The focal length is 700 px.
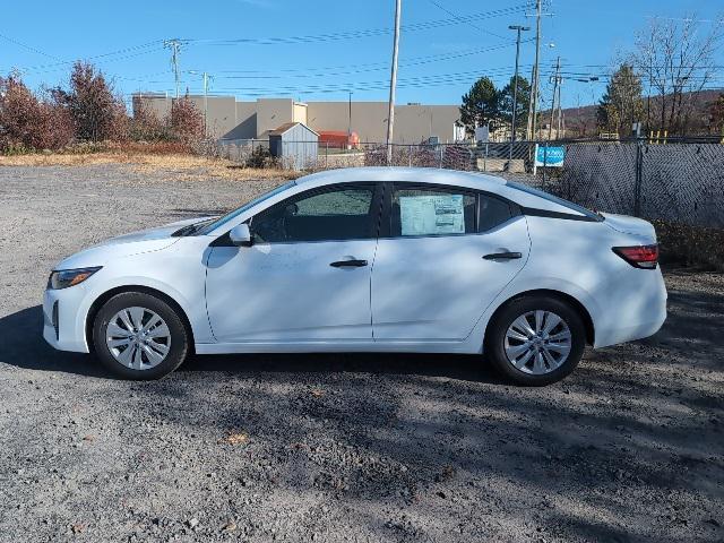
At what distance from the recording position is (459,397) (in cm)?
489

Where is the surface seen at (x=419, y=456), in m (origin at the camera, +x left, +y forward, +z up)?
(-0.33, 4.02, -1.06)

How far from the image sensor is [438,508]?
11.4ft

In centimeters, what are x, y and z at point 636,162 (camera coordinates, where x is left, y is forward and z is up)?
(-417, 1061, 166)

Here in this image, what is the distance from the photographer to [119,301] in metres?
5.09

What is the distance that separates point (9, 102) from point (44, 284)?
39.8m

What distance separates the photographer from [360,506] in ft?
11.4

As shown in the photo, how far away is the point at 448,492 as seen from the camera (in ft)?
11.9

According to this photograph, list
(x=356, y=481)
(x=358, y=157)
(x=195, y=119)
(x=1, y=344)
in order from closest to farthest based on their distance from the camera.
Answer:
1. (x=356, y=481)
2. (x=1, y=344)
3. (x=358, y=157)
4. (x=195, y=119)

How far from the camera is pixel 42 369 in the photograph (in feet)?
18.0

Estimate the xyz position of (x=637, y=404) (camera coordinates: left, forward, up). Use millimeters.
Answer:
(-1904, 4824, -919)

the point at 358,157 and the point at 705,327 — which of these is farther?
the point at 358,157

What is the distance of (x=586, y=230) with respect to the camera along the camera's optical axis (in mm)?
5109

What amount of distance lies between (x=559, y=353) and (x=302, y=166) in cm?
3187

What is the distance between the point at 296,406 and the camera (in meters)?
4.74

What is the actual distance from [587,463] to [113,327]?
3388 millimetres

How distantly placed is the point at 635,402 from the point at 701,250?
5.16m

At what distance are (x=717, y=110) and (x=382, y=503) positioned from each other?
95.6 feet

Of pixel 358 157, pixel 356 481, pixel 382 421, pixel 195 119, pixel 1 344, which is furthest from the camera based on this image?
pixel 195 119

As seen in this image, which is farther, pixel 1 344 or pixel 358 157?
pixel 358 157

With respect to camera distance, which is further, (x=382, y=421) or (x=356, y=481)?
(x=382, y=421)

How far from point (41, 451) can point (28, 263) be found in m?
6.51

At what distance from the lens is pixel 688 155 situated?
32.7 feet
